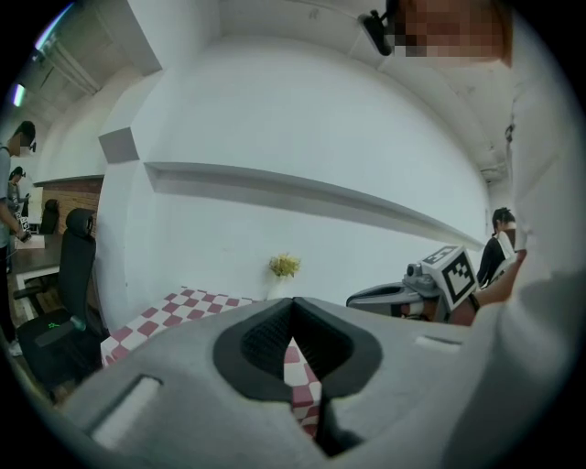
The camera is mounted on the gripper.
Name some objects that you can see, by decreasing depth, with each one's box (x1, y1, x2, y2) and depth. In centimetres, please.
1. white vase: [266, 276, 286, 300], 72.1 cm
2. yellow flower bouquet: [269, 254, 300, 278], 70.3 cm

